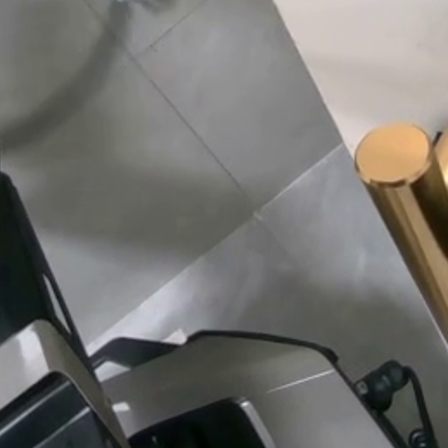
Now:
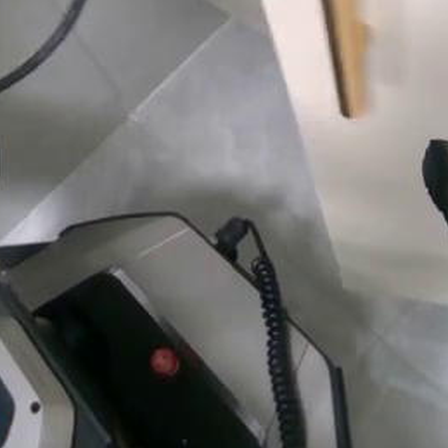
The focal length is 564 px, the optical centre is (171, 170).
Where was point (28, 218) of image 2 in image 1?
[138, 308]
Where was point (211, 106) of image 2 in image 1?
[345, 217]
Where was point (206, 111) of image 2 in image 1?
[339, 222]
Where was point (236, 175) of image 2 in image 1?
[365, 306]
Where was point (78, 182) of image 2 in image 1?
[192, 277]
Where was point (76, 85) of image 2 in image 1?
[196, 184]
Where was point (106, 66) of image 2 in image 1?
[229, 166]
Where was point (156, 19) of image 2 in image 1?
[289, 120]
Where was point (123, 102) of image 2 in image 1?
[247, 201]
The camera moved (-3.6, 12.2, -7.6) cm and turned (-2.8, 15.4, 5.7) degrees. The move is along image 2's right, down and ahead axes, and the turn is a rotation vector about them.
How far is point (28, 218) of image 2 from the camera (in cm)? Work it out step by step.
Match in image 1: (138, 308)
Lens distortion: small
Corrected for the turn = (138, 308) rotated by (2.8, -15.4, -5.7) degrees = (-5, 296)
Disparity in y = 296 - 218 = 78 px
Pixels from centre = 296 - 170 = 126 px
Depth = (focal length * move down - pixels from centre * move ahead) / disparity = (564 * 12.2 - 126 * (-7.6)) / 78 = (6880.8 - (-957.6)) / 78 = 7838.4 / 78 = 100.5 cm
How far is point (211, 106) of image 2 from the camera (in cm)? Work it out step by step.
Match in image 1: (345, 217)
Lens distortion: small
Corrected for the turn = (345, 217) rotated by (2.8, -15.4, -5.7) degrees = (190, 178)
Disparity in y = 178 - 106 = 72 px
Pixels from centre = 178 - 170 = 8 px
Depth = (focal length * move down - pixels from centre * move ahead) / disparity = (564 * 12.2 - 8 * (-7.6)) / 72 = (6880.8 - (-60.8)) / 72 = 6941.6 / 72 = 96.4 cm
